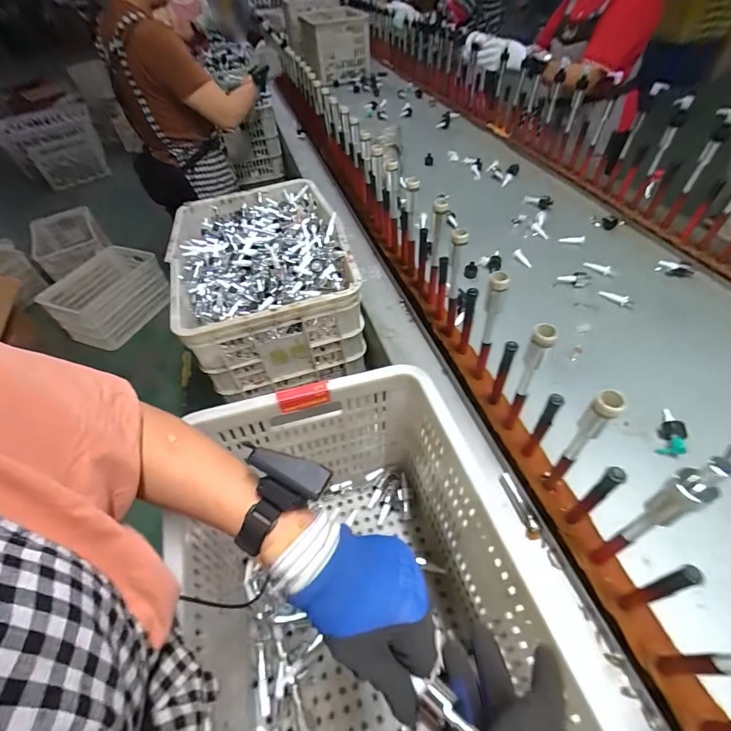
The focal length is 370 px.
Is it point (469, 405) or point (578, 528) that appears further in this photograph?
point (469, 405)

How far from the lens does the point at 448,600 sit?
0.598 metres

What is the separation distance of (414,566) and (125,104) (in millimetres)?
1617

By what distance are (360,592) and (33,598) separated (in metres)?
0.208

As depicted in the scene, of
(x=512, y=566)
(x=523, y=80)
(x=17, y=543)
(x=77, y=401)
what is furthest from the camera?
(x=523, y=80)

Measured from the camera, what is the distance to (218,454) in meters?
0.344

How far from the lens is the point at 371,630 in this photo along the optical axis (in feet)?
0.910

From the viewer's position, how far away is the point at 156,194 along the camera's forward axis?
141.6 centimetres

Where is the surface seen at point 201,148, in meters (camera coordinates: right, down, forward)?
(-0.569, -0.752, 1.292)

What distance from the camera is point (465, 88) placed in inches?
60.50

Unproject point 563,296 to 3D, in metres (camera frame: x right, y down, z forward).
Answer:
(0.432, -0.152, 0.815)

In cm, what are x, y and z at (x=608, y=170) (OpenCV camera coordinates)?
(67.8, -54.4, 104.0)

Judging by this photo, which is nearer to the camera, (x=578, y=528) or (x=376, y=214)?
(x=578, y=528)

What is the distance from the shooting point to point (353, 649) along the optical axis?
0.276 metres

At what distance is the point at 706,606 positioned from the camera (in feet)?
1.453

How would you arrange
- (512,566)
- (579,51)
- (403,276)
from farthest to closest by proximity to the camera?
(579,51), (403,276), (512,566)

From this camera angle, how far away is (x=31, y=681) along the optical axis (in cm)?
15.1

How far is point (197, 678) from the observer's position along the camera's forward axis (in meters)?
0.290

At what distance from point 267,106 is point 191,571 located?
5.379 feet

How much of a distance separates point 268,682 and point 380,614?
385 millimetres

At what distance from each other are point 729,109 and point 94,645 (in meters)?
1.191

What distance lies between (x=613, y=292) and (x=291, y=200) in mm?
811

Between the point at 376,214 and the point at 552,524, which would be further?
the point at 376,214
